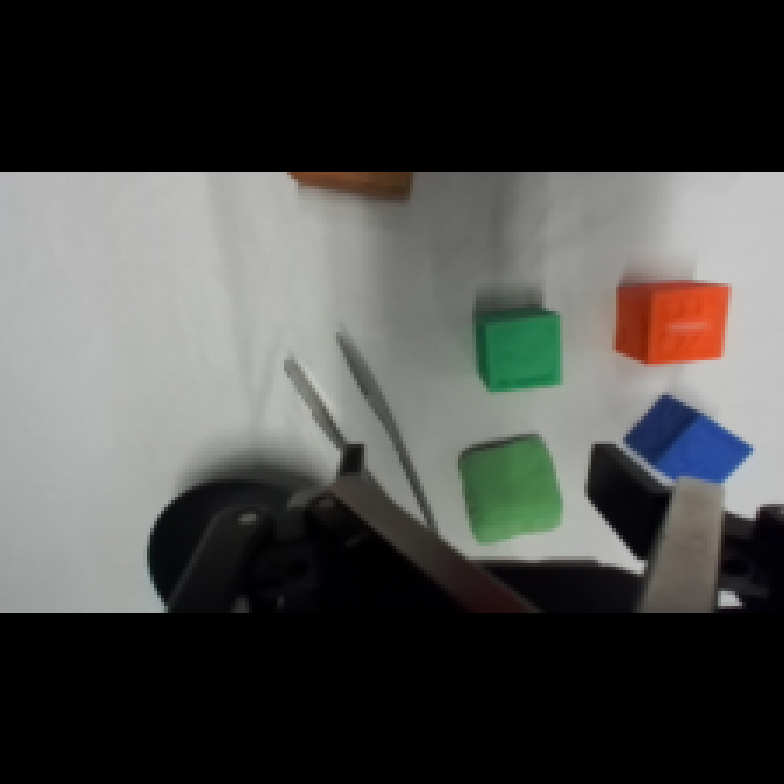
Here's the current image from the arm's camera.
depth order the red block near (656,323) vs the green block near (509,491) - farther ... green block
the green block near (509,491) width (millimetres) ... 82
